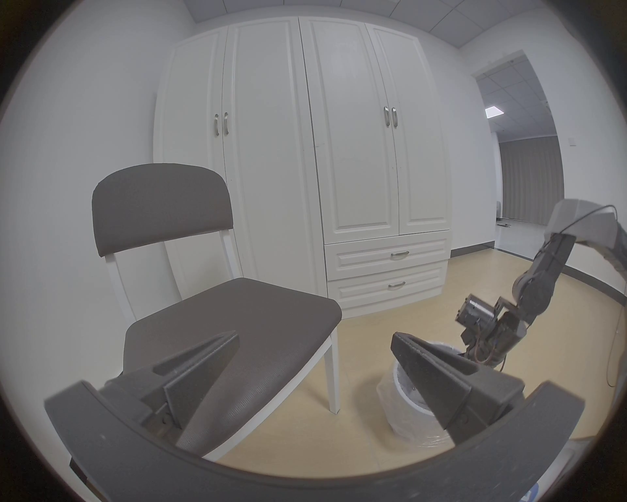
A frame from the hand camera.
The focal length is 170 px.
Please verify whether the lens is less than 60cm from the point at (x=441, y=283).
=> no
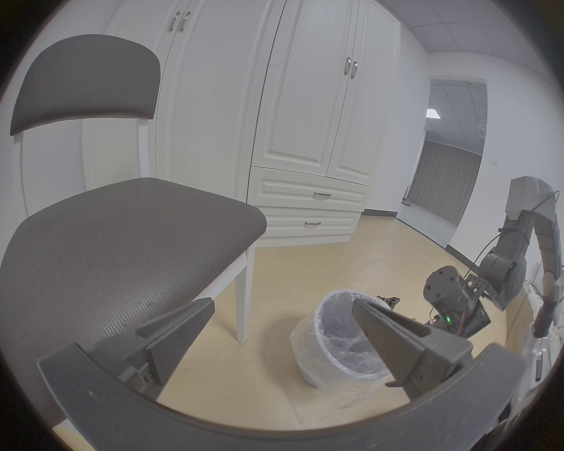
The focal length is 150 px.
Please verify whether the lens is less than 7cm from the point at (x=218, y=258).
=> no
